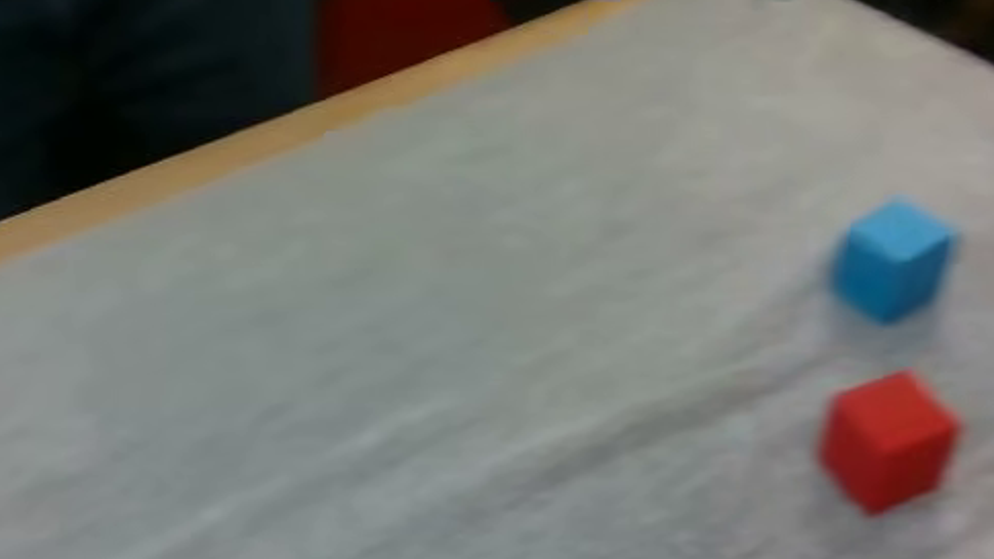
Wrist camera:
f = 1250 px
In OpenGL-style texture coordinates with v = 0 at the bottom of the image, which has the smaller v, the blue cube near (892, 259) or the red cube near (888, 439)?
the red cube
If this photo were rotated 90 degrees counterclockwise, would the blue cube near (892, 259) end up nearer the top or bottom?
top
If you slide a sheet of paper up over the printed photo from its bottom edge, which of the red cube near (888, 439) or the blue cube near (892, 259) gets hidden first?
the red cube
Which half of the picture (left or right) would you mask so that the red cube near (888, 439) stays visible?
left
